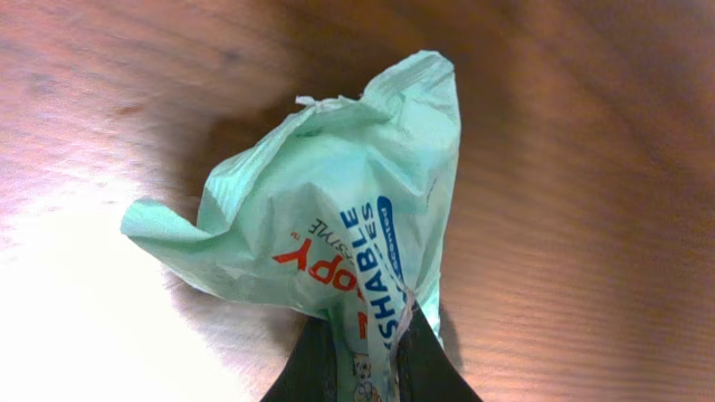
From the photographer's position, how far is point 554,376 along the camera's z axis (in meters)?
0.15

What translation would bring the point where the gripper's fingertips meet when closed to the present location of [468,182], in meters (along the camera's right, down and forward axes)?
(0.036, -0.040, 0.018)

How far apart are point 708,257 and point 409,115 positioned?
0.17 meters

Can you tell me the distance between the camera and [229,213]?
0.252ft

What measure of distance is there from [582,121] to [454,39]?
0.187ft

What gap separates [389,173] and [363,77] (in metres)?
0.03

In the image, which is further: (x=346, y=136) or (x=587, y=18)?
(x=587, y=18)

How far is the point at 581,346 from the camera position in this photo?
0.15 metres

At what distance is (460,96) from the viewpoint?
0.10 m

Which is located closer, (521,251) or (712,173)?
(521,251)

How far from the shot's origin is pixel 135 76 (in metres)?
0.08

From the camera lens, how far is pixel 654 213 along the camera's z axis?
0.14 meters

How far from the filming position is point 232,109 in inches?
3.41

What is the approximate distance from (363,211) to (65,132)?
6.6 cm

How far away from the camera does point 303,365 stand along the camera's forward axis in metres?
0.06

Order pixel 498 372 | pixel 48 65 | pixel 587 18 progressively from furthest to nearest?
pixel 498 372 > pixel 587 18 > pixel 48 65

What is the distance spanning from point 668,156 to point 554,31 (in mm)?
76

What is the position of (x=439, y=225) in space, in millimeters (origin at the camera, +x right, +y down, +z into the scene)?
(22, 7, 92)

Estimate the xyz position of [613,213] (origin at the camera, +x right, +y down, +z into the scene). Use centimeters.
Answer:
(10.0, 0.6, 13.8)

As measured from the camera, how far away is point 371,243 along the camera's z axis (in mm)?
76

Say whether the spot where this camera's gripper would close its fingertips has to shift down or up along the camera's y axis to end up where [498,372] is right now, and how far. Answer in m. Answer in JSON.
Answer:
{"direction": "down", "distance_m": 0.032}

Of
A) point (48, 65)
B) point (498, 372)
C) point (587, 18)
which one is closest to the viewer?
point (48, 65)

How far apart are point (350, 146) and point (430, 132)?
0.02 m

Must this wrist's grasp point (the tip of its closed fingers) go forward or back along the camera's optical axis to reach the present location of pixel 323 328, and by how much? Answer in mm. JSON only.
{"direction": "back", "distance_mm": 19}

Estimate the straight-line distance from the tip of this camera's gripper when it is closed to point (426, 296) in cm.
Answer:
2.1

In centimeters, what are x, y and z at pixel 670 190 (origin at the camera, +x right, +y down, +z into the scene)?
(12.8, -0.4, 14.5)
